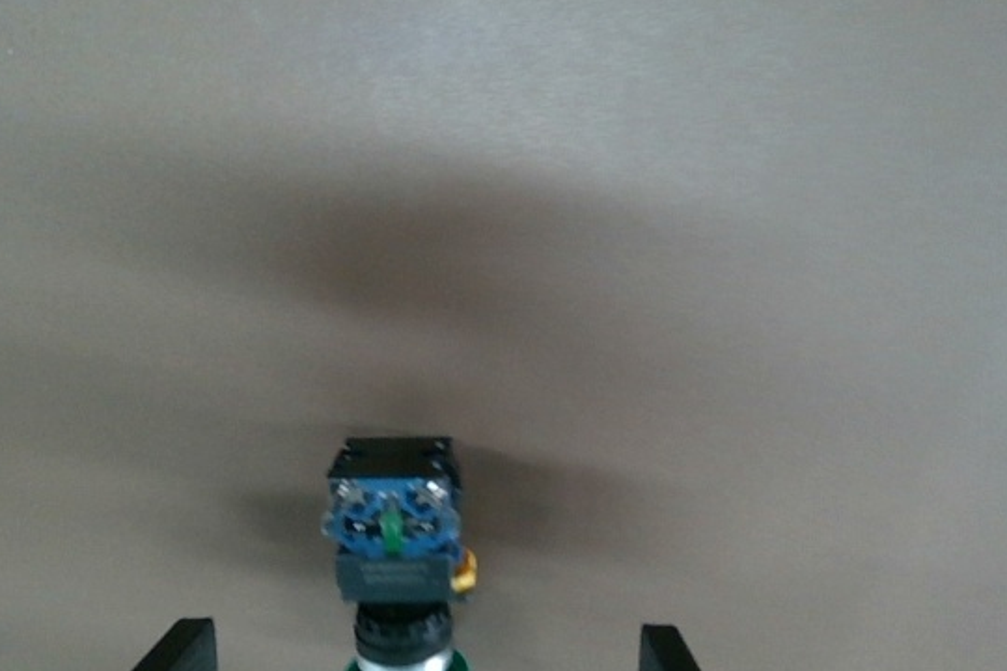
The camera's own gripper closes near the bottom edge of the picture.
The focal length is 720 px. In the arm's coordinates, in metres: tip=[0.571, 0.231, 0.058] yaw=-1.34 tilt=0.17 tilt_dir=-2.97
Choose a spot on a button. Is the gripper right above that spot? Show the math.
Button: at (394, 554)
Spot straight below the gripper: (442, 560)
Offset right in the image ≈ -0.013 m
Offset up in the image ≈ 0.002 m
Image right, in the arm's axes = (cos(yaw), sin(yaw)) = (cos(-1.34), sin(-1.34)) = (0.229, -0.973)
Image up, in the arm's axes = (-sin(yaw), cos(yaw)) = (0.973, 0.229)
Move = offset right * image right + offset up * image up = -0.013 * (0.229, -0.973) + 0.002 * (0.973, 0.229) = (-0.001, 0.013) m
Goal = tip + move = (0.571, 0.231) + (-0.001, 0.013) = (0.570, 0.244) m
Length of the move = sqrt((-0.001)^2 + 0.013^2) = 0.013 m
Lined up (within 0.02 m)? 0.013 < 0.02, so yes
